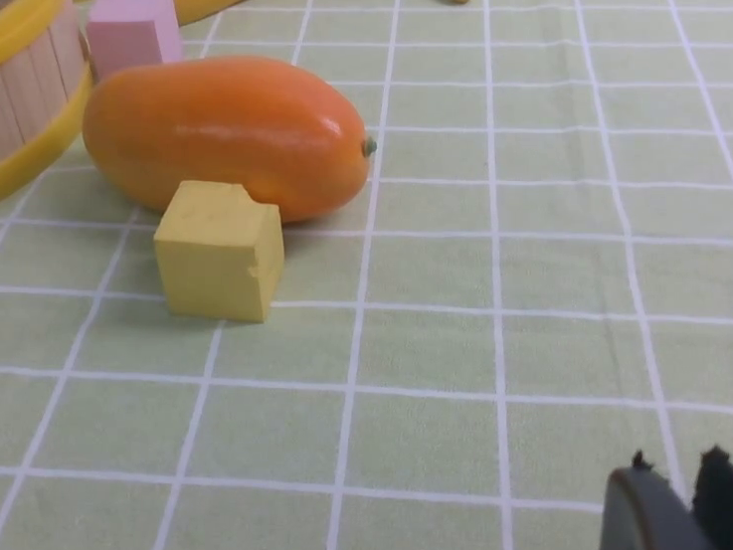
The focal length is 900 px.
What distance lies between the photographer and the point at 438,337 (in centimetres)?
30.2

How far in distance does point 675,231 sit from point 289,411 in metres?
0.160

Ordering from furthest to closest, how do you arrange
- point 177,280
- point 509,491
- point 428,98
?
point 428,98 → point 177,280 → point 509,491

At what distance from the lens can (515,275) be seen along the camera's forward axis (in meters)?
0.323

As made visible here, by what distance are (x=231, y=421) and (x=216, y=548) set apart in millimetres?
45

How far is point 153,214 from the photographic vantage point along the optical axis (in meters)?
0.356

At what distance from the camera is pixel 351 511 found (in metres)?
0.252

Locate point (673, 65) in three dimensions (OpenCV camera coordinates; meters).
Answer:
(0.139, -0.095, 0.426)

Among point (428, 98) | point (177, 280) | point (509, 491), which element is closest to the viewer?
point (509, 491)

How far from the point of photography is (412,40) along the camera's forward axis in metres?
0.456

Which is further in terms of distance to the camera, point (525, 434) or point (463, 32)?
point (463, 32)

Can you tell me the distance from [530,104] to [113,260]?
0.193 metres

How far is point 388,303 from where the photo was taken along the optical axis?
31.5 cm

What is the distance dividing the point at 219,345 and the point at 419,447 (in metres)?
0.079

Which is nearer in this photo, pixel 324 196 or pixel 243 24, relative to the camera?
pixel 324 196

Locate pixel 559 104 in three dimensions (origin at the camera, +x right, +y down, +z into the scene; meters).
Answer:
(0.084, -0.074, 0.405)

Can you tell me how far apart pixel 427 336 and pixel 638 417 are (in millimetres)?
71

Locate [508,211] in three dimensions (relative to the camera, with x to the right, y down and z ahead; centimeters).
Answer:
(5.4, -2.4, 35.1)

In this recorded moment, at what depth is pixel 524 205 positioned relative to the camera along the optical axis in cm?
35.3

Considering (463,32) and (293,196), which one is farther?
(463,32)

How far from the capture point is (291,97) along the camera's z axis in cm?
31.1

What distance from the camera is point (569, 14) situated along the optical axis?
46.7cm

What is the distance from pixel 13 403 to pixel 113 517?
6.1 centimetres
